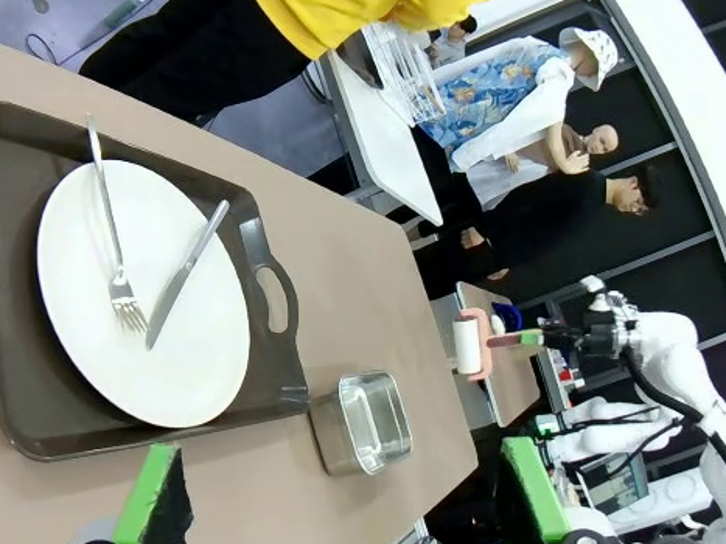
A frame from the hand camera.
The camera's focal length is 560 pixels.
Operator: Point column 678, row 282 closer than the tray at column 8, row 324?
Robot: No
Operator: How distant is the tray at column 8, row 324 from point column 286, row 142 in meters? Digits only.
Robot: 2.77
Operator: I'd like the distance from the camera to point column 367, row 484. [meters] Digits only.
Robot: 0.74
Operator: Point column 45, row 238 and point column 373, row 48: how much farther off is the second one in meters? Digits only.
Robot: 1.40
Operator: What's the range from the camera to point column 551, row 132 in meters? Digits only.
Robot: 2.09
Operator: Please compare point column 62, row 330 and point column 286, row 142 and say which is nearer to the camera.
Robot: point column 62, row 330
